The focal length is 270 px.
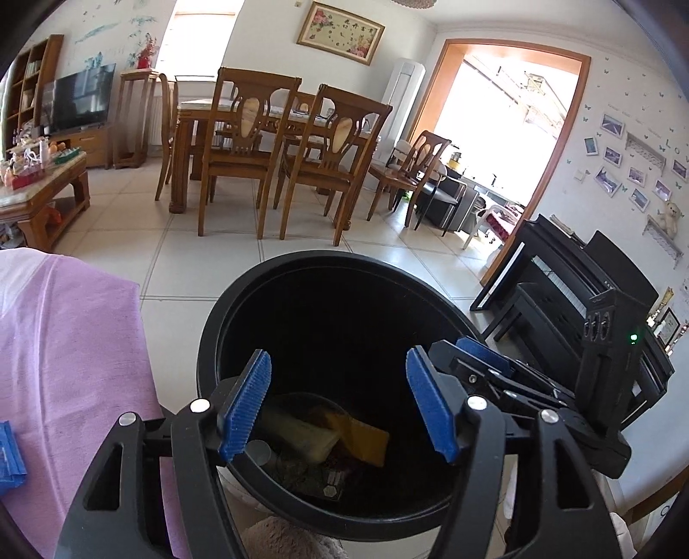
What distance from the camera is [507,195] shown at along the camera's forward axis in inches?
139.98

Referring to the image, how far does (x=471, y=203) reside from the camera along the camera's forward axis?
9.233 feet

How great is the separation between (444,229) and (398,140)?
4.251 ft

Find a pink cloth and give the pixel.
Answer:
(65, 344)

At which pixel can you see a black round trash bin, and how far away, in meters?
[241, 301], 0.211 meters

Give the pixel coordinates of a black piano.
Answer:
(573, 293)

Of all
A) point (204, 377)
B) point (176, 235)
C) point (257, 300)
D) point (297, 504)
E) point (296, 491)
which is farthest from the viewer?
point (176, 235)

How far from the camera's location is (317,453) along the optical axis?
0.31 m

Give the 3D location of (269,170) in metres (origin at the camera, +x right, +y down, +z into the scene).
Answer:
(-0.408, -0.696, 1.424)

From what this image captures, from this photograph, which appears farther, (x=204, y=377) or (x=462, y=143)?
(x=462, y=143)

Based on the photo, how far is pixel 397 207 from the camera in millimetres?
3033

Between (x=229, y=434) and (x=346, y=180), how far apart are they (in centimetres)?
179.3

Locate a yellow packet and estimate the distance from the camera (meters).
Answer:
(366,439), 0.335 meters

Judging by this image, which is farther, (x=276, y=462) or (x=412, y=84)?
(x=412, y=84)

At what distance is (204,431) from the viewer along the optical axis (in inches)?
2.48

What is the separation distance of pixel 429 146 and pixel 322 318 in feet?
8.60

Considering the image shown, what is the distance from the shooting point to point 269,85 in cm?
100.1

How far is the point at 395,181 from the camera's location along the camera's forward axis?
2.29 meters

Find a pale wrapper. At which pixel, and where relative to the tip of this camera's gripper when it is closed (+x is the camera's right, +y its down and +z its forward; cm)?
(302, 434), offset (-4.9, 16.4, 18.9)

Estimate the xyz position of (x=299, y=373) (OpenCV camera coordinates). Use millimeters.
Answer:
(-54, 117, 351)

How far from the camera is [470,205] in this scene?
282.4 centimetres

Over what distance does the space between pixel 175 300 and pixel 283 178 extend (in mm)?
1271
